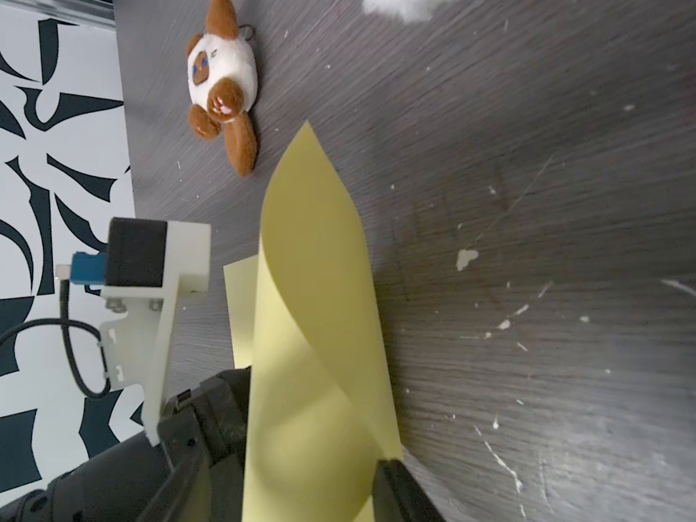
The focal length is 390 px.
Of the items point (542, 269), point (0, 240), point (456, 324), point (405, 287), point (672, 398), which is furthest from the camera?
point (0, 240)

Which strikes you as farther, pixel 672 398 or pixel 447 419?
pixel 447 419

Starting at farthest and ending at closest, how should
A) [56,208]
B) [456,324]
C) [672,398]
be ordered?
[56,208] → [456,324] → [672,398]

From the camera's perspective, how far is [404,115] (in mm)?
185

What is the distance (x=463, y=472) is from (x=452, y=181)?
117 millimetres

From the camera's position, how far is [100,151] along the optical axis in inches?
26.16

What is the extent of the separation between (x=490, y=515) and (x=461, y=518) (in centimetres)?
1.6

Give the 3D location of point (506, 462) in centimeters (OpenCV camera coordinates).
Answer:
(6.1, 7.4, 16.1)

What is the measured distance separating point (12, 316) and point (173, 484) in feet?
2.309

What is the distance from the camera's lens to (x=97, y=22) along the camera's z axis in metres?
0.673

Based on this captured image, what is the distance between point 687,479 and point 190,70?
34.0 cm

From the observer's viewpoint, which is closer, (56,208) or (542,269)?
(542,269)

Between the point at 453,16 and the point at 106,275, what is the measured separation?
0.179 metres

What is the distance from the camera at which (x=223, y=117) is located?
0.270 meters

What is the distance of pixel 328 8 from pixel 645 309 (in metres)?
0.200

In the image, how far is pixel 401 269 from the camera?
0.194 meters

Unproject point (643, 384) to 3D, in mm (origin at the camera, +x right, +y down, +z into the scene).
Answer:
(87, 34, 128)

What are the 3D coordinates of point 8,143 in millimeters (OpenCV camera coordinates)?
(-573, -185, 582)

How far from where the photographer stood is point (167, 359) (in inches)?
6.56

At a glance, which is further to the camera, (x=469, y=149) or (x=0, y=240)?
(x=0, y=240)

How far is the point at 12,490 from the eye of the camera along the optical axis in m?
0.541

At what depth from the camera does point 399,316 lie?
7.76 inches

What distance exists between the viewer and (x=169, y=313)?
6.30 inches
